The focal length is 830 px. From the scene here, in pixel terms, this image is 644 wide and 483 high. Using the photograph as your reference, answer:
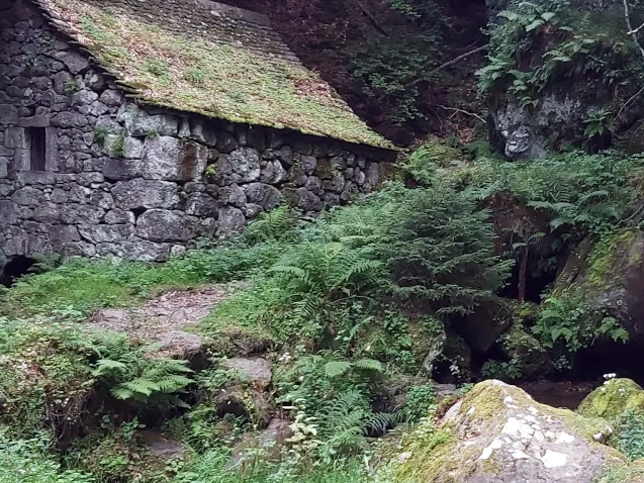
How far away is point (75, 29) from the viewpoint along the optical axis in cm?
1374

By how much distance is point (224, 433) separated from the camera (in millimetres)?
8562

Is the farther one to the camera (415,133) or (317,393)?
(415,133)

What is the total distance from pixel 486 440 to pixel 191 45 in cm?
1103

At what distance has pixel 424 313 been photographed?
35.2 ft

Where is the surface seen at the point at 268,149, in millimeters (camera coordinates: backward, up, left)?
(-14705, 1628, 917)

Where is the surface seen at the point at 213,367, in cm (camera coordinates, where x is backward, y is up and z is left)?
(-916, -133, 113)

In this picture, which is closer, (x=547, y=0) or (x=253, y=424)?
(x=253, y=424)

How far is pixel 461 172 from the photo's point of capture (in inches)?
582

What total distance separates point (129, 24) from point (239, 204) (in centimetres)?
382

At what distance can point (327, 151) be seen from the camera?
615 inches

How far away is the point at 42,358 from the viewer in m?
8.23

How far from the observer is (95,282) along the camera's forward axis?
12.1 meters

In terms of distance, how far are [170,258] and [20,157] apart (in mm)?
3152

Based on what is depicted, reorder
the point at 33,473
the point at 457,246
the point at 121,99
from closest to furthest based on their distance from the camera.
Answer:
the point at 33,473
the point at 457,246
the point at 121,99

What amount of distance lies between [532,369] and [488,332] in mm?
763

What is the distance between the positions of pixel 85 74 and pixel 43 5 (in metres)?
1.46

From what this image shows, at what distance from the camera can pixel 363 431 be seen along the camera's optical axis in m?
8.57

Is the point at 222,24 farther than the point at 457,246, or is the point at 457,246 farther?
the point at 222,24

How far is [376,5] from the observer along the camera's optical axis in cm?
2106

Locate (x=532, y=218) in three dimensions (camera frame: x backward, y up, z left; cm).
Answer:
(-1301, 36, -337)

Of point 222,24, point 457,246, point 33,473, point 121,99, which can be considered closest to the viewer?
point 33,473

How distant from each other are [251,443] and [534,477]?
3.19m
